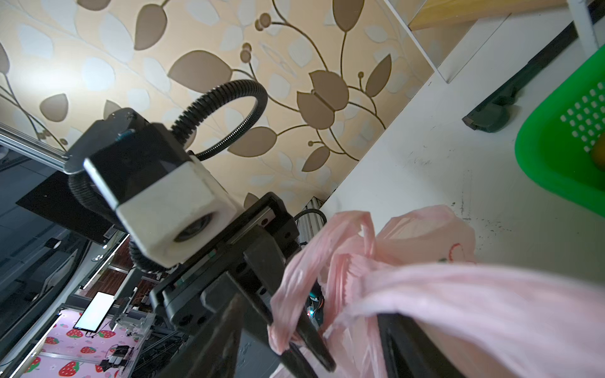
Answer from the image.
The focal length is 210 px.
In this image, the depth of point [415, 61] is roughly 61.0 centimetres.
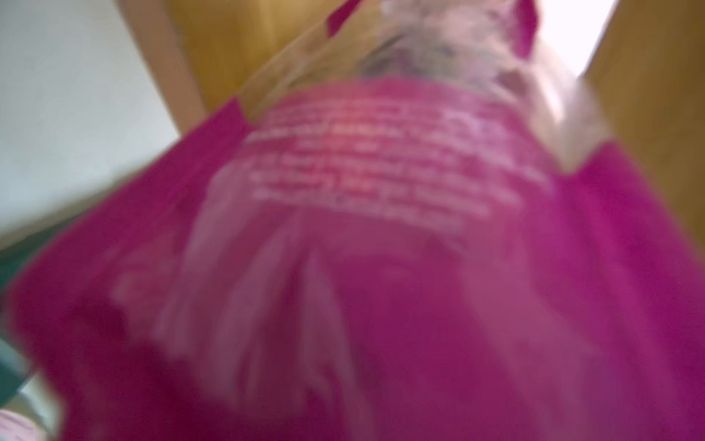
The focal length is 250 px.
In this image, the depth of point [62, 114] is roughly 14.5 centimetres.
